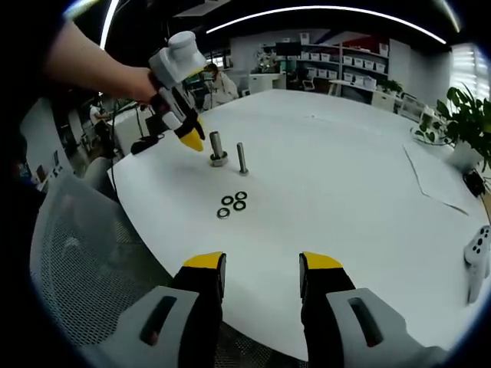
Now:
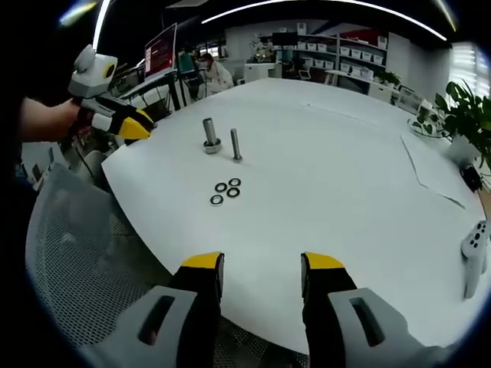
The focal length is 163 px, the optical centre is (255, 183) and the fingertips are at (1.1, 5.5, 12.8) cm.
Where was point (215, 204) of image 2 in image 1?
[222, 217]
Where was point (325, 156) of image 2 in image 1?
[329, 169]
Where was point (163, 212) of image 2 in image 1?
[170, 223]
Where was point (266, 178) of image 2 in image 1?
[272, 191]
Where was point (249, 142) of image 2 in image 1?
[255, 156]
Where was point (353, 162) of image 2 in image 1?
[356, 173]
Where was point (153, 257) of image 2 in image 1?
[159, 265]
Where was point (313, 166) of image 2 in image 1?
[317, 179]
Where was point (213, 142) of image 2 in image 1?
[220, 156]
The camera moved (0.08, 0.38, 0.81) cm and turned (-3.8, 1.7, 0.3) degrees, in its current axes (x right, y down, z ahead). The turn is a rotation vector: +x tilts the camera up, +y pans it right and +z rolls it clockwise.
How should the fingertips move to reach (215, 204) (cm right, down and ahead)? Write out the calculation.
In image 1: (222, 217)
Lens distortion: small
With the camera's turn undone = (222, 217) rotated by (3.8, -1.7, -0.3) degrees = (217, 206)
Shift in x = 217 - 215 = 2 px, too small to triangulate
Depth: about 21.6 cm
Right of the camera: about -5.5 cm
Down from the camera: about 2.9 cm
Offset = (right, down, depth) - fingertips = (-5.5, 2.9, 21.6) - (1.1, 5.5, 12.8) = (-6.6, -2.6, 8.8) cm
Between the fingers? no
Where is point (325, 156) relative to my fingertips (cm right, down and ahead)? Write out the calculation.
In image 1: (329, 169)
Lens distortion: small
With the camera's turn undone = (329, 169) rotated by (3.8, -1.7, -0.3) degrees = (324, 158)
Shift in y = 158 - 156 = 2 px, too small to triangulate
Depth: about 27.7 cm
Right of the camera: about 12.9 cm
Down from the camera: about -4.9 cm
Offset = (right, down, depth) - fingertips = (12.9, -4.9, 27.7) - (1.1, 5.5, 12.8) = (11.8, -10.4, 14.9) cm
Between the fingers? no
